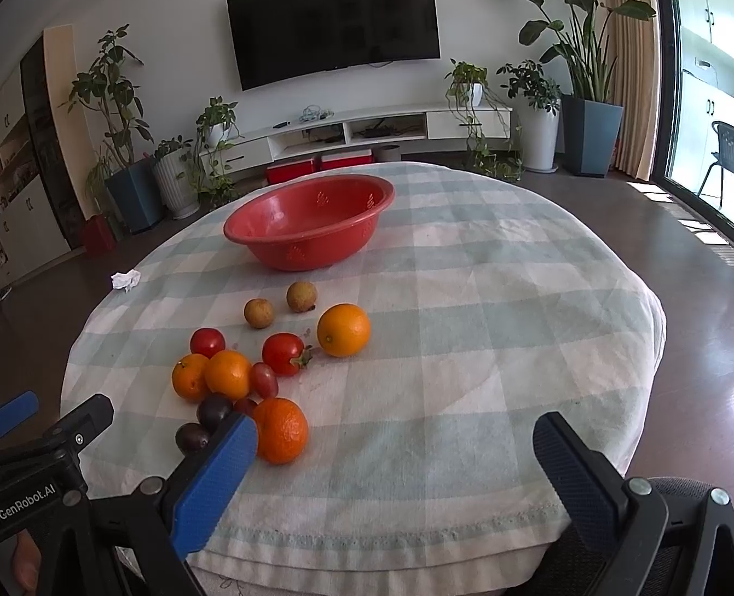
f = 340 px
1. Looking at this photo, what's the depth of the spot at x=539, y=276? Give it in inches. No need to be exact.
11
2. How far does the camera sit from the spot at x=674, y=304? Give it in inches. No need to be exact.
34
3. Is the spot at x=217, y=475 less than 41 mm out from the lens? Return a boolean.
False
